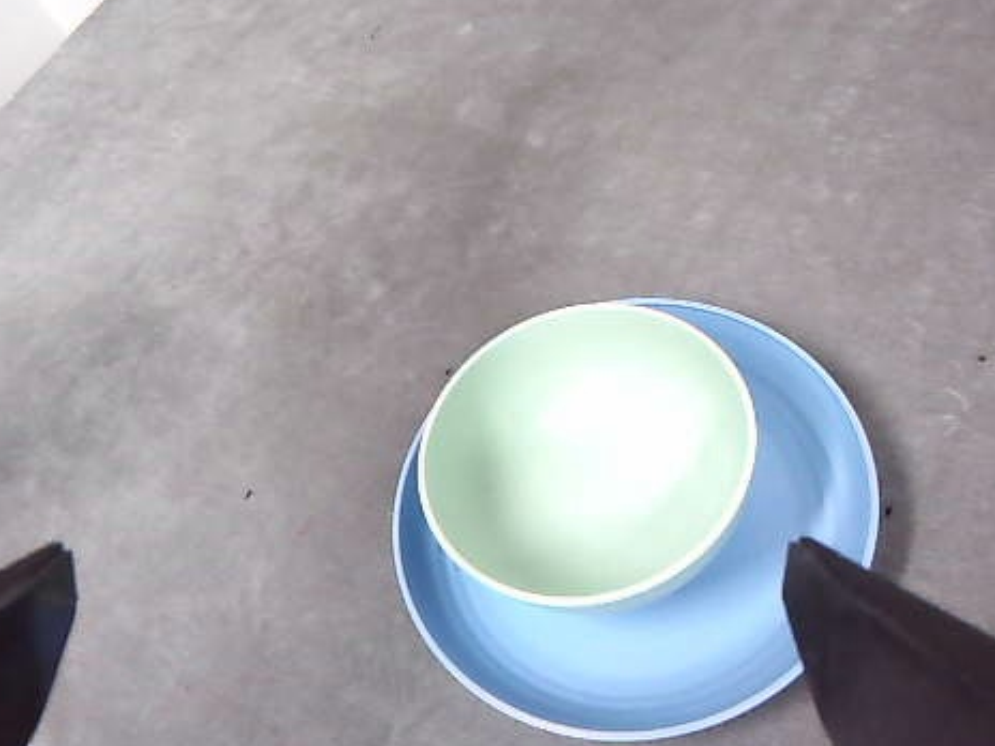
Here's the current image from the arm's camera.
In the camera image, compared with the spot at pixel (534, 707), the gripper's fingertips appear higher.
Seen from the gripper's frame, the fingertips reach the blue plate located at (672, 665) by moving 9.4 centimeters right, 18.2 centimeters down and 20.0 centimeters forward.
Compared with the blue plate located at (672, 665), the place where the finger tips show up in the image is higher.
